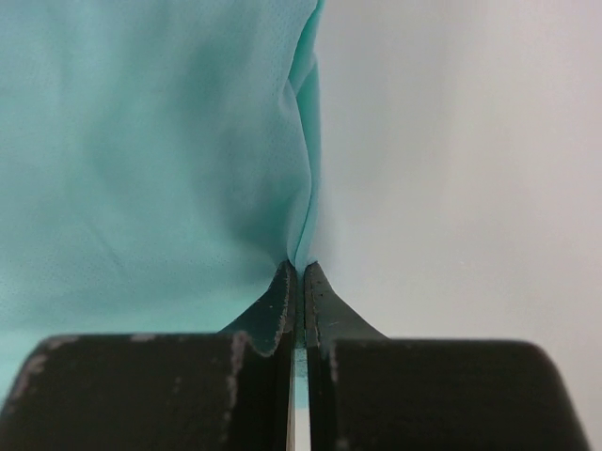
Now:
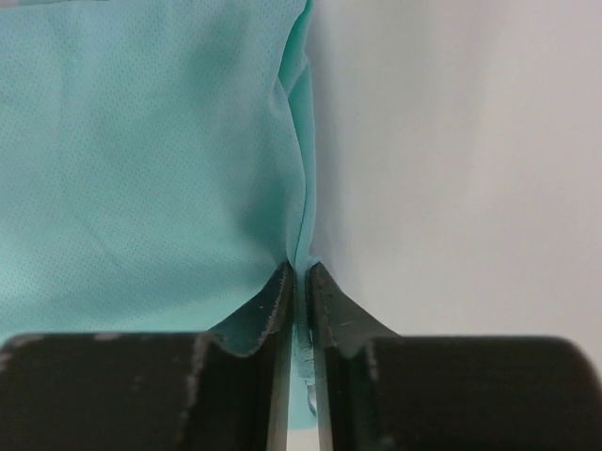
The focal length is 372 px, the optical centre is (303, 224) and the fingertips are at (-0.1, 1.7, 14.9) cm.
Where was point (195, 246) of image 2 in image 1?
[197, 246]
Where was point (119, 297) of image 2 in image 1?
[120, 296]
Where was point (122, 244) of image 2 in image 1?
[124, 243]
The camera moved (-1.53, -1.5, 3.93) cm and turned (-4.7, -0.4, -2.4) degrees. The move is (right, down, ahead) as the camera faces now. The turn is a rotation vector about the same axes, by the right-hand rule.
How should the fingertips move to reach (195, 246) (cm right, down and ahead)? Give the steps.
Match in image 1: (197, 246)
Lens distortion: small
Without the rotation = (197, 246) rotated by (4.7, 0.4, 2.4) degrees = (200, 211)
Parallax in y = 211 - 246 = -35 px
Pixels from centre = 211 - 224 = -13 px
Depth = (focal length * move down - pixels from centre * move ahead) / parallax = (372 * (-1.5) - (-13) * 3.93) / (-35) = (-558 - (-51.09)) / (-35) = -506.91 / (-35) = 14.5 cm
Right of the camera = (x - centre x) * depth / focal length = (195 - 303) * 14.5 / 372 = -4.2 cm
Down from the camera = (y - centre y) * depth / focal length = (246 - 224) * 14.5 / 372 = 0.9 cm
Offset = (right, down, depth) - fingertips = (-4.2, 0.9, 14.5) - (-0.1, 1.7, 14.9) = (-4.1, -0.8, -0.4) cm
If I closed now, would that point be between the fingertips? maybe
